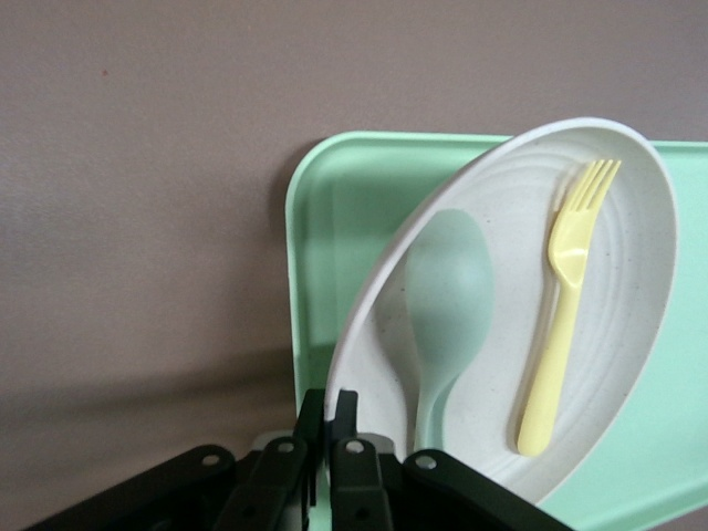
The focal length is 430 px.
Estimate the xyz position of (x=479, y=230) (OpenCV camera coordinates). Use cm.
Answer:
(4.8, -1.6, 16.8)

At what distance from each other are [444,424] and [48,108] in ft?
0.664

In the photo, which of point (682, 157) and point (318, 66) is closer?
point (318, 66)

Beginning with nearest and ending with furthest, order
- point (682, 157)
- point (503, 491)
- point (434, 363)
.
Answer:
point (503, 491) < point (434, 363) < point (682, 157)

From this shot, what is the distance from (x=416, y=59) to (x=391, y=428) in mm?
171

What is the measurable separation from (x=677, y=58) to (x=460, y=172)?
0.235 m

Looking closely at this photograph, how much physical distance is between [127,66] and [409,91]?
0.122 meters

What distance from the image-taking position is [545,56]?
23.2 centimetres

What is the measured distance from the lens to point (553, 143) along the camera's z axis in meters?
0.155

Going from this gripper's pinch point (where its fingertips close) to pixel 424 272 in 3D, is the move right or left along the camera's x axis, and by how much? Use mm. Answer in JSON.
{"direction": "right", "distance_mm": 35}

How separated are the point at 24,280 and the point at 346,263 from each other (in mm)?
129

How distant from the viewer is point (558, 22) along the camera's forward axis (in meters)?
0.232

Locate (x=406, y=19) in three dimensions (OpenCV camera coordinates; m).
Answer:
(0.023, -0.119, 0.201)

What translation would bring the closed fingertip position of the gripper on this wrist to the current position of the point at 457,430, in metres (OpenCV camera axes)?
(0.056, 0.011, 0.030)

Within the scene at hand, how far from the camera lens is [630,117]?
0.852 ft

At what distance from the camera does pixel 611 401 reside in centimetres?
22.1

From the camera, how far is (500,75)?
223 millimetres

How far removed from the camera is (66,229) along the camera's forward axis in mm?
166

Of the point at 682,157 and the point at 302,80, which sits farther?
the point at 682,157

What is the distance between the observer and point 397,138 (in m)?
0.198

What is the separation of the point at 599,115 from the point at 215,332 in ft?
0.806

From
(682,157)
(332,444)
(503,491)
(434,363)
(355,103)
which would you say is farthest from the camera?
(682,157)

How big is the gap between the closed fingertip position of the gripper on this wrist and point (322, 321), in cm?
5.4

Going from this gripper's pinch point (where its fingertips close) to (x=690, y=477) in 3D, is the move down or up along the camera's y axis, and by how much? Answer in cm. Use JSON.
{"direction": "down", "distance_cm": 9.7}

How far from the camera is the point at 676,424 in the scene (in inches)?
12.24

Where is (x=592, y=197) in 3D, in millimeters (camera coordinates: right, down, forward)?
(96, -30, 175)

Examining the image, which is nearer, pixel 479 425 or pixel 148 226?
pixel 148 226
